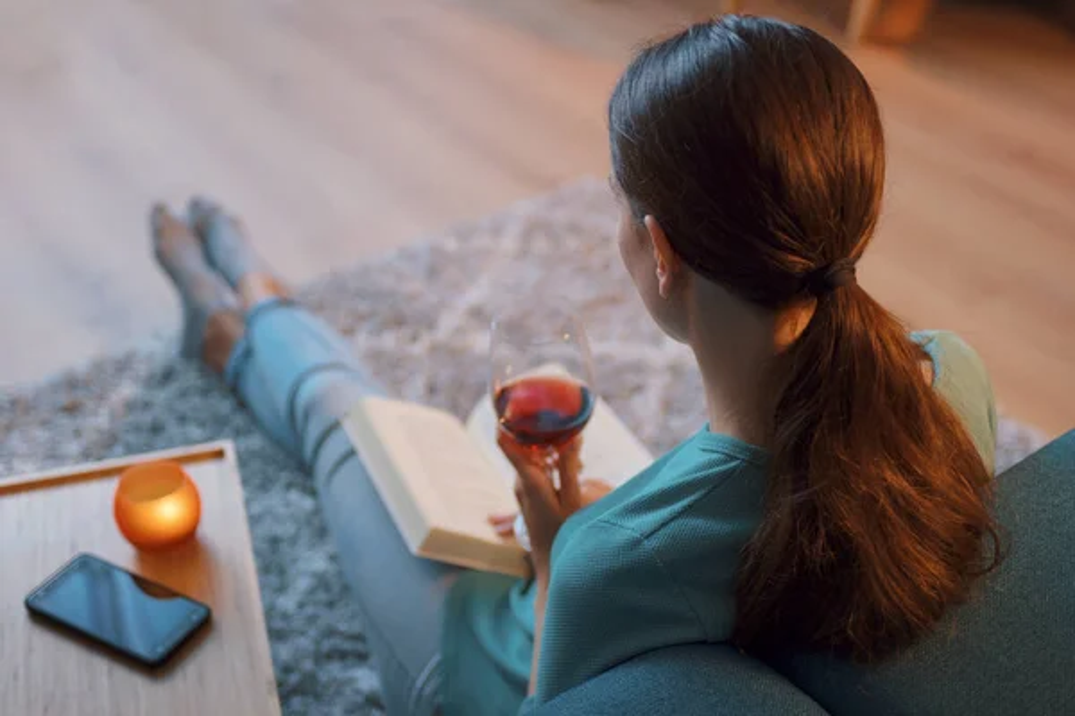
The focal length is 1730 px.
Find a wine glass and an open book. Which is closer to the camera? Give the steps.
Wine glass: pixel (540, 380), depth ~ 135.1 cm
Open book: pixel (466, 475), depth ~ 151.1 cm
Compare the depths: 135.1 < 151.1
Answer: wine glass
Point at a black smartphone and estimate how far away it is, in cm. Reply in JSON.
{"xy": [119, 609], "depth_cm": 127.4}
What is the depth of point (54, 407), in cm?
188.3
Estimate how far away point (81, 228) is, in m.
2.244
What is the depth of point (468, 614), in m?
1.366
